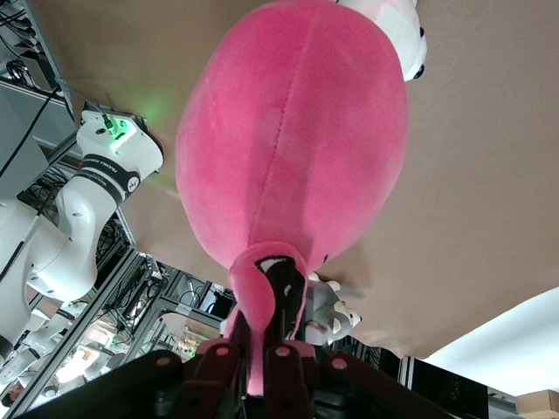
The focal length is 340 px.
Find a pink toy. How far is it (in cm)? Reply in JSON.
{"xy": [292, 139], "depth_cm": 17.7}
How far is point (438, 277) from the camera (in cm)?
85.2
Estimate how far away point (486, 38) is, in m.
0.434
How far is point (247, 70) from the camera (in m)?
0.181
